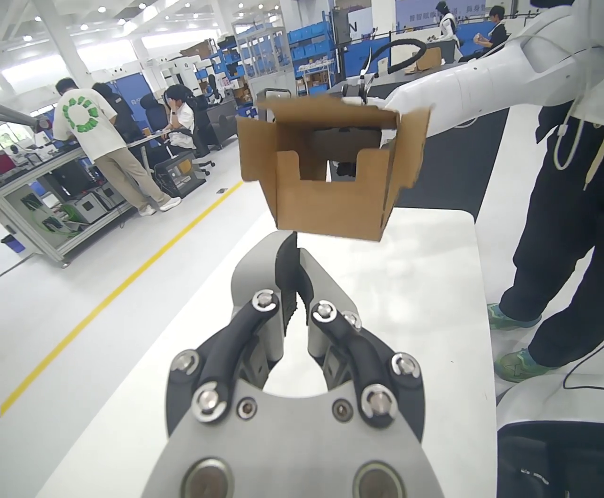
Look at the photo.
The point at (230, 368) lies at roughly seven centimetres from the camera.
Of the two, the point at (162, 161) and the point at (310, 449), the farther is the point at (162, 161).
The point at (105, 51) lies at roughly four hundred sixty-six centimetres from the camera.
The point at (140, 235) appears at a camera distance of two hundred twenty-eight centimetres.
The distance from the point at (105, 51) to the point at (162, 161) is four hundred eighty-one centimetres.
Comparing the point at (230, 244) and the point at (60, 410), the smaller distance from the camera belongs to the point at (60, 410).
